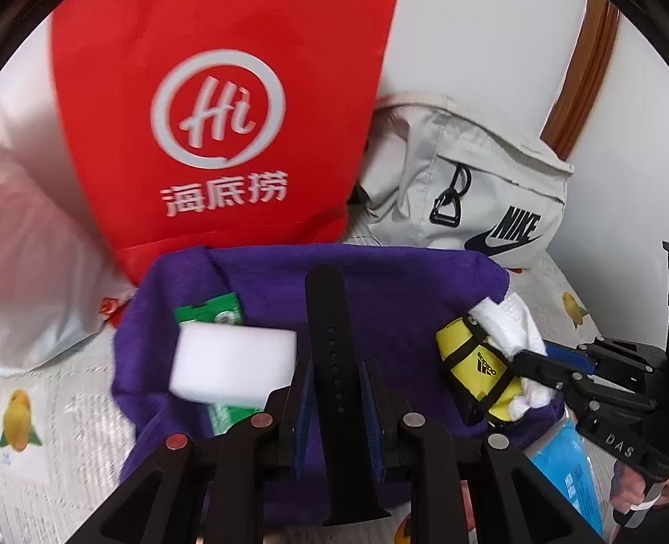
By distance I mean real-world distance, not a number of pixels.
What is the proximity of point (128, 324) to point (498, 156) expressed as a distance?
367mm

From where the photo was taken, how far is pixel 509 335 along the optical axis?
0.526ft

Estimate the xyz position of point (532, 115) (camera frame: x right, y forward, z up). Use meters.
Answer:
(0.383, 0.381, 0.318)

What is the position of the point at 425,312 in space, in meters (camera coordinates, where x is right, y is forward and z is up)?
(0.088, 0.261, -0.038)

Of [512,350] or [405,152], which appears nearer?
[512,350]

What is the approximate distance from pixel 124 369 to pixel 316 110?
222 mm

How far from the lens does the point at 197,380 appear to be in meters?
0.147

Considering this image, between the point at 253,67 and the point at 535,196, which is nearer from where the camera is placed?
the point at 253,67

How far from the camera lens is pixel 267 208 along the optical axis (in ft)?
0.721

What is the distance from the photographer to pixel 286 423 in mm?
75

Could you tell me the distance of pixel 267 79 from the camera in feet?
0.461

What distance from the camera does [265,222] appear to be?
231 mm

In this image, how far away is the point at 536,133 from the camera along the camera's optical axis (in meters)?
0.421

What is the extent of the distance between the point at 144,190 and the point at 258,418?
7.03 inches

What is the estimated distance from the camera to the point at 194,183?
0.177m

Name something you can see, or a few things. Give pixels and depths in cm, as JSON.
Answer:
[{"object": "yellow pouch", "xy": [475, 371], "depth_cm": 20.3}, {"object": "matt black rubbery strap", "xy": [329, 376], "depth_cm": 11.6}, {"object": "white sponge block", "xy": [234, 367], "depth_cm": 15.8}]

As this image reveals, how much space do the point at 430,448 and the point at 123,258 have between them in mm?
263

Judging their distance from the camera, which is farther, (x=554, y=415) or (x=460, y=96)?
(x=460, y=96)
